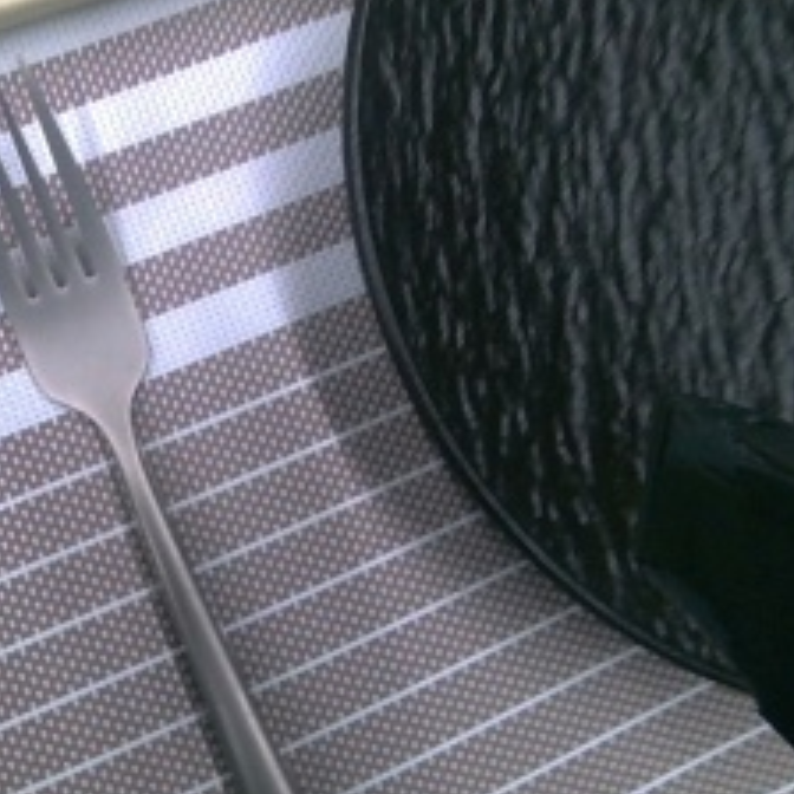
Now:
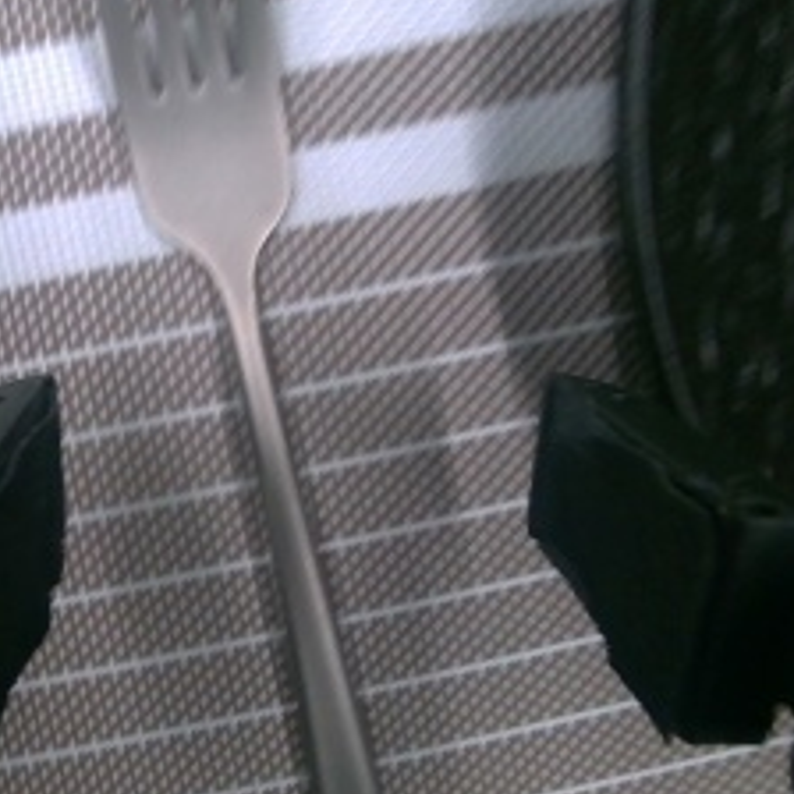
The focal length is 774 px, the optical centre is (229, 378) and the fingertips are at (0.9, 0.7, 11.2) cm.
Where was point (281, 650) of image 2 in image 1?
[209, 725]
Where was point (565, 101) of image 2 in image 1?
[337, 252]
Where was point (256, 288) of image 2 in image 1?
[134, 428]
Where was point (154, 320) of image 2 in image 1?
[58, 468]
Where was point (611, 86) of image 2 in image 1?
[354, 238]
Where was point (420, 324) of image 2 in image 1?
[268, 433]
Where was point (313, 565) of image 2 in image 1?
[219, 642]
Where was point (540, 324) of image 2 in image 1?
[361, 416]
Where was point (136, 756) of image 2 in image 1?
out of view
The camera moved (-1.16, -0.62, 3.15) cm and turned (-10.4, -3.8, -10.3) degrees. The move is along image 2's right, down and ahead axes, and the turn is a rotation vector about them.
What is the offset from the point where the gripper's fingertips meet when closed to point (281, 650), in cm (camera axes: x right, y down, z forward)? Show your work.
Match in image 1: (209, 725)
Lens distortion: small
With the camera's turn undone = (209, 725) rotated by (10.4, 3.8, 10.3) degrees = (214, 564)
Parallax in y = 564 - 650 = -86 px
Pixels from centre = 564 - 378 = 186 px
Depth = (focal length * move down - pixels from centre * move ahead) / parallax = (774 * (-0.62) - 186 * 3.15) / (-86) = (-479.88 - 585.9) / (-86) = -1065.78 / (-86) = 12.4 cm
Right of the camera = (x - centre x) * depth / focal length = (281 - 229) * 12.4 / 774 = 0.8 cm
Down from the camera = (y - centre y) * depth / focal length = (650 - 378) * 12.4 / 774 = 4.4 cm
Offset = (right, down, depth) - fingertips = (0.8, 4.4, 12.4) - (0.9, 0.7, 11.2) = (-0.1, 3.7, 1.2) cm
Between the fingers? no
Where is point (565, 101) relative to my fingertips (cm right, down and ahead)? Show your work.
Match in image 1: (337, 252)
Lens distortion: small
With the camera's turn undone = (337, 252) rotated by (10.4, 3.8, 10.3) degrees = (431, 128)
Parallax in x = 431 - 565 = -134 px
Pixels from centre = 431 - 229 = 202 px
Depth = (focal length * move right - pixels from centre * move ahead) / parallax = (774 * (-1.16) - 202 * 3.15) / (-134) = (-897.84 - 636.3) / (-134) = -1534.14 / (-134) = 11.4 cm
Right of the camera = (x - centre x) * depth / focal length = (565 - 229) * 11.4 / 774 = 4.9 cm
Down from the camera = (y - centre y) * depth / focal length = (101 - 378) * 11.4 / 774 = -4.1 cm
Offset = (right, down, depth) - fingertips = (4.9, -4.1, 11.4) - (0.9, 0.7, 11.2) = (4.0, -4.8, 0.2) cm
Between the fingers? no
